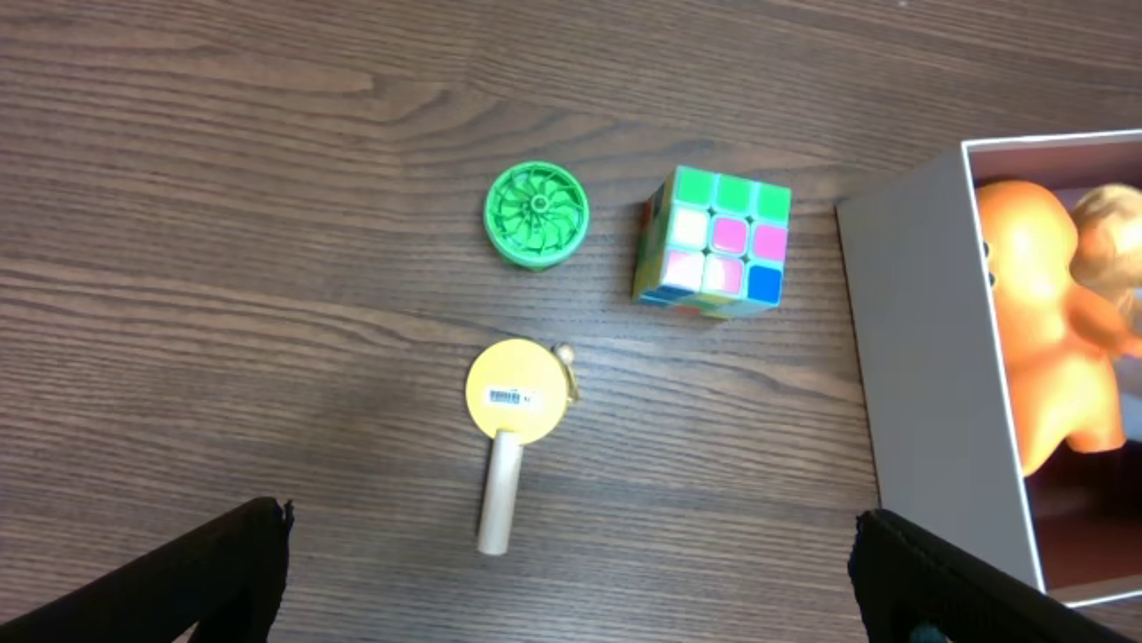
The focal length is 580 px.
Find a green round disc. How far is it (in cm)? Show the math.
Position in the image: (537, 211)
Edges: (499, 251), (573, 176)
Size in pixels = √((573 − 499)² + (251 − 176)²) = 105 px
Real size ≈ 5.2 cm
Distance from the camera = focal length × real size / size in pixels = 580 × 5.2 / 105 = 28.7 cm
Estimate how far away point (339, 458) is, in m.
0.28
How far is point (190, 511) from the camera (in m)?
0.27
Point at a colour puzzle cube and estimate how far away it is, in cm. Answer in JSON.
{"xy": [716, 215], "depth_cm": 26.0}
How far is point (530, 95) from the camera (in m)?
0.31
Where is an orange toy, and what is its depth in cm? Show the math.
Position in the image: (1064, 331)
Edges: (1045, 187), (1089, 451)
Size in pixels = √((1089 − 1045)² + (451 − 187)²) = 268 px
Real size ≈ 12.8 cm
Distance from the camera = focal length × real size / size in pixels = 580 × 12.8 / 268 = 27.7 cm
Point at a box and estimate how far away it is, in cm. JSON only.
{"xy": [914, 247], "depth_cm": 26.9}
